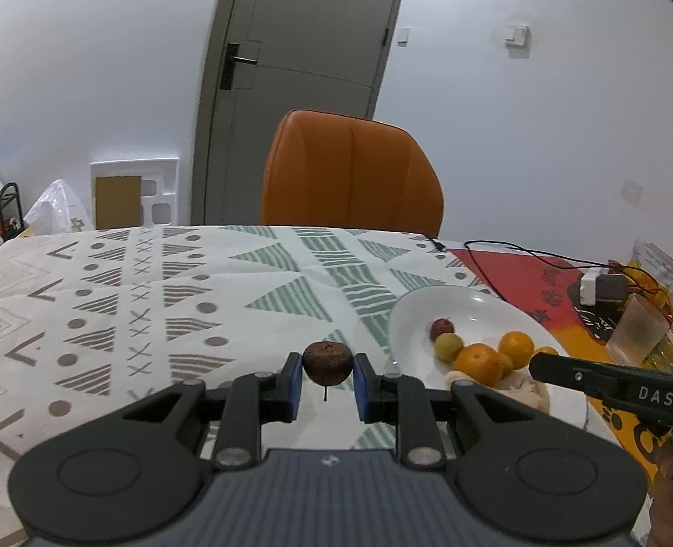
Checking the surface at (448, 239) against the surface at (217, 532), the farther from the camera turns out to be the surface at (448, 239).
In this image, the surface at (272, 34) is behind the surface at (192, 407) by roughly 1.127 metres.
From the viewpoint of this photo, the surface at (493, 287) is 0.445 metres away.
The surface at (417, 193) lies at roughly 0.783 metres from the camera.
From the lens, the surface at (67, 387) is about 0.162 metres away.
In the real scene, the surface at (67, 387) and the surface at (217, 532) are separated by 0.216 metres, point to point.
